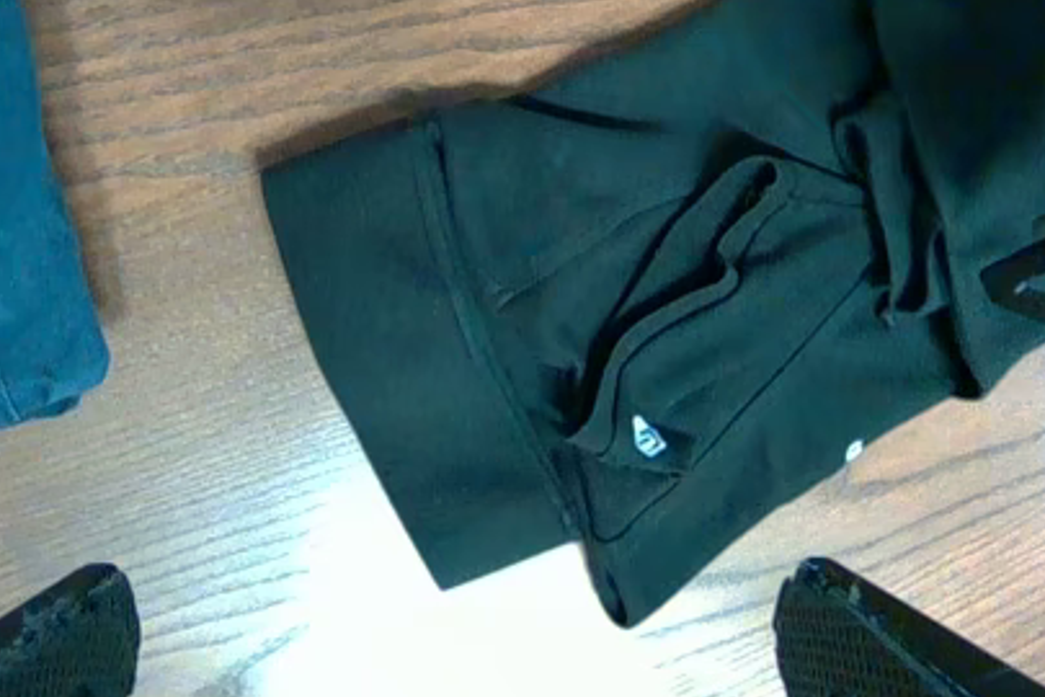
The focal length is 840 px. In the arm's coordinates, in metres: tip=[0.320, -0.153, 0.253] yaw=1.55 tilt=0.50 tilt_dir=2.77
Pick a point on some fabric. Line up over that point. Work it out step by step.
Fabric: at (636, 267)
Spot straight below the gripper: (342, 395)
Error right in the picture ≈ 0.120 m
Error up in the picture ≈ 0.055 m
Picture right, in the arm's axes = (cos(yaw), sin(yaw)) = (cos(1.55), sin(1.55)) = (0.021, 1.000)
Picture up, in the arm's axes = (-sin(yaw), cos(yaw)) = (-1.000, 0.021)
Move = error right · picture right + error up · picture up = 0.120 · (0.021, 1.000) + 0.055 · (-1.000, 0.021) = (-0.052, 0.121) m
Target = tip + move = (0.320, -0.153) + (-0.052, 0.121) = (0.268, -0.032) m
Length of the move = √((-0.052)² + 0.121²) = 0.132 m
Already lined up (within 0.02 m)? 0.132 ≥ 0.02, so no
